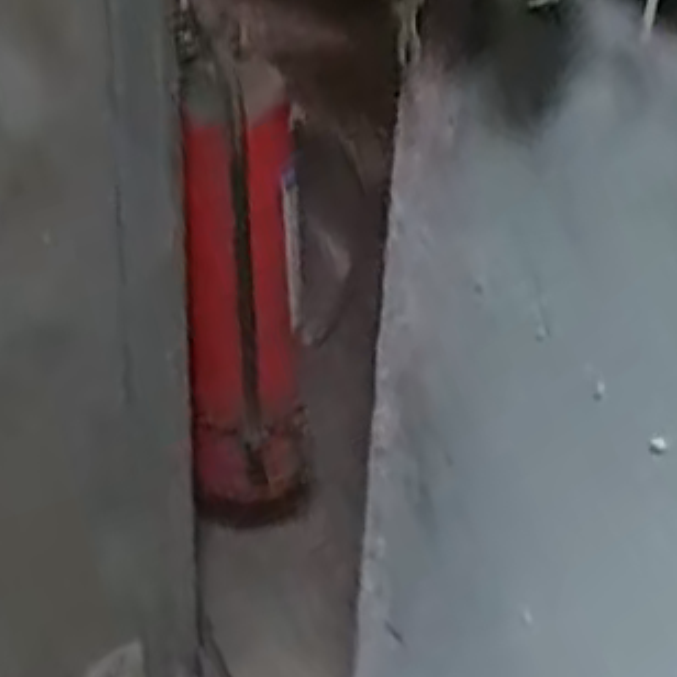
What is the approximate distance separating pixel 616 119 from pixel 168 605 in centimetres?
115.4

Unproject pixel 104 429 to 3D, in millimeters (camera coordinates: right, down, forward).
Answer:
(-261, 103, 1462)

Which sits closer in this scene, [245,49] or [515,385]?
[515,385]

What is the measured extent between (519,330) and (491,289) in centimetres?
2.8

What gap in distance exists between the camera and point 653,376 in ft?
1.811

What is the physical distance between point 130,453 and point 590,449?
37.72 inches

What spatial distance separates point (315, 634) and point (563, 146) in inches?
43.10

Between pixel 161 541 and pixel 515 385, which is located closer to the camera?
pixel 515 385

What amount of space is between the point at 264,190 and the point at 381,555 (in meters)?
0.606

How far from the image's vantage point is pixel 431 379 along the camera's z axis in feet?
2.405

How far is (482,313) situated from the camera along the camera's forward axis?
66.7 centimetres

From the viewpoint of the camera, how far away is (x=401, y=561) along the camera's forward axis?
0.818 m

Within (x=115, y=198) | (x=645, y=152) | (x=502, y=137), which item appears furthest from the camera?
(x=115, y=198)

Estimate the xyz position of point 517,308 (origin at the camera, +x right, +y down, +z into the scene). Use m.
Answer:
(0.090, -0.015, 0.641)

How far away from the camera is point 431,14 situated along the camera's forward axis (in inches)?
23.73

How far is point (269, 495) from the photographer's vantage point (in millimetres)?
1548

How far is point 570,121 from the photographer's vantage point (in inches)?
22.25

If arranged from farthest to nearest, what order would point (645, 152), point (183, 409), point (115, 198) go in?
point (183, 409) → point (115, 198) → point (645, 152)

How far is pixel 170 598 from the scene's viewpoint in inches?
61.47

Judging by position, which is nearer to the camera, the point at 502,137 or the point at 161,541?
the point at 502,137

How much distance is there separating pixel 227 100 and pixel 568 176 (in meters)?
0.737

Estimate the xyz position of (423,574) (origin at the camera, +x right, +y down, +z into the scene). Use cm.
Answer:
(5.3, 14.8, 79.8)

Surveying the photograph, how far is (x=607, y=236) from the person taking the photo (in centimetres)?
56.6
